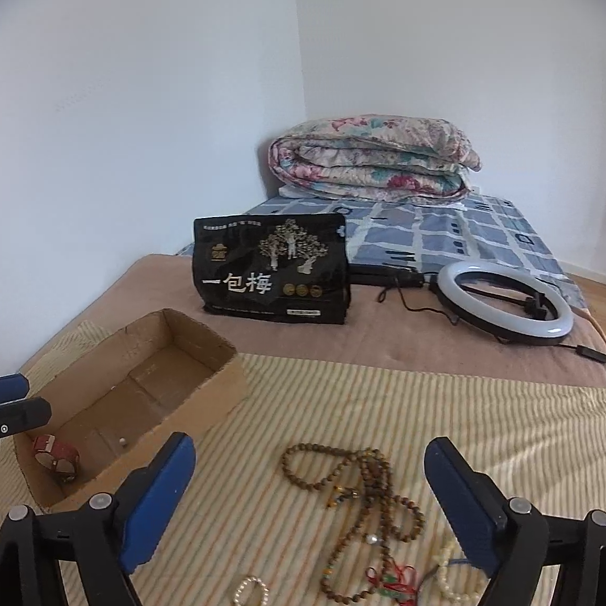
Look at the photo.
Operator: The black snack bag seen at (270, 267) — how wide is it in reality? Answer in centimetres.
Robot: 15.0
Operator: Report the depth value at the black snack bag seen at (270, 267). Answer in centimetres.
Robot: 44.4
